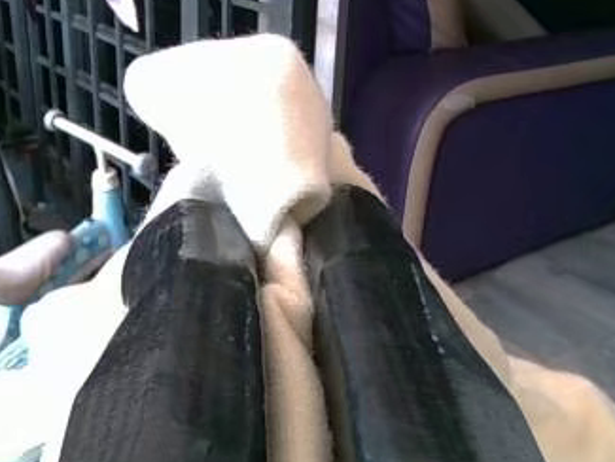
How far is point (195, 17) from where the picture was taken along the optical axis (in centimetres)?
121.7

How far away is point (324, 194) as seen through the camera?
0.276ft

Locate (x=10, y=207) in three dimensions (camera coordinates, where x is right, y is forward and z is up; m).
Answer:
(-0.556, 1.378, 0.043)

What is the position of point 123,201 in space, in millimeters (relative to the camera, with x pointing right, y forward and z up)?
(-341, 1395, 55)

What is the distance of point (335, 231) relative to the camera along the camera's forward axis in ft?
0.26

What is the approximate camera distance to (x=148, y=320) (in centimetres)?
6.6

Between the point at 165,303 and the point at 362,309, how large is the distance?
0.058 feet

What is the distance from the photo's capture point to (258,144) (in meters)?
0.09

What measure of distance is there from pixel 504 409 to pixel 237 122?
4.3 cm

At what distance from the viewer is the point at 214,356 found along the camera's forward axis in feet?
0.21

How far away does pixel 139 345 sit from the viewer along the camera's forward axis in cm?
6.4

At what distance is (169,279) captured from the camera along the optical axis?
71 mm

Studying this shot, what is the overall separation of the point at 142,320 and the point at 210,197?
0.02 metres

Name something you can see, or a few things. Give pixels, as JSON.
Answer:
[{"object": "purple sofa", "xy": [487, 139]}]

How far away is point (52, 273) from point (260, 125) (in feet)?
4.13
